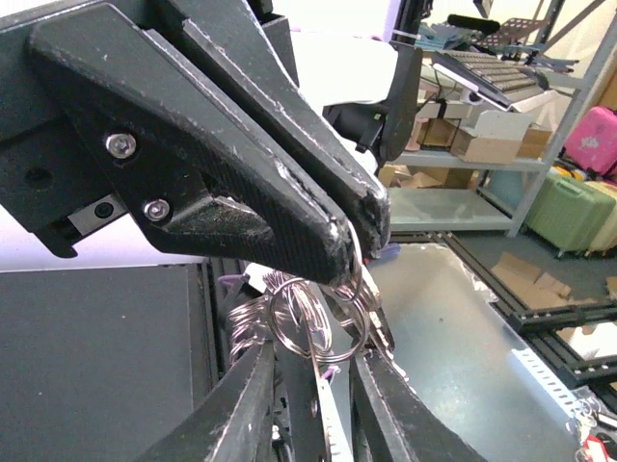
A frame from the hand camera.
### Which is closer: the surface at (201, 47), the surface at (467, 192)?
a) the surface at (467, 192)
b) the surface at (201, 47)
b)

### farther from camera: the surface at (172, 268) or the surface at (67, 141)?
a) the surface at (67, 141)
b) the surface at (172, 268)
b)

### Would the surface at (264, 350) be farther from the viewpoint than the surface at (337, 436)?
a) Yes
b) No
b)

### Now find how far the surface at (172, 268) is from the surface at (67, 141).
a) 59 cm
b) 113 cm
a)

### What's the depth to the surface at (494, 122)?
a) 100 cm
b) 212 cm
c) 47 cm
b)

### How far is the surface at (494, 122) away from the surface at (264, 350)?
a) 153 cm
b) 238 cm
b)

